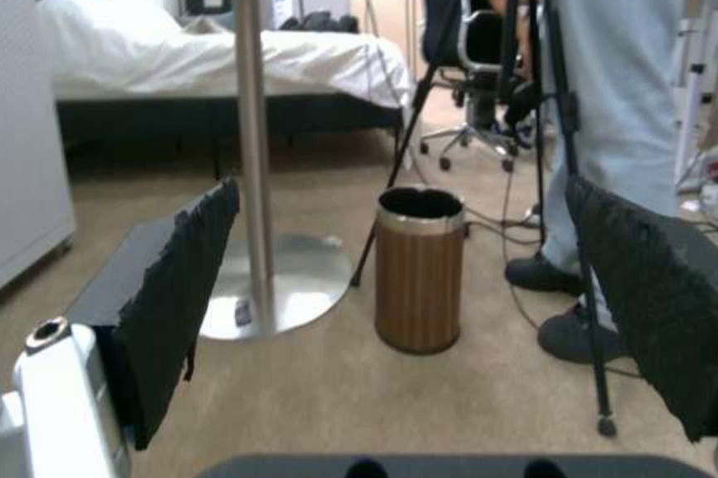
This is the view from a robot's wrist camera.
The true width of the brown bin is 19.1 centimeters.
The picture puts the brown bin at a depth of 85.7 centimeters.
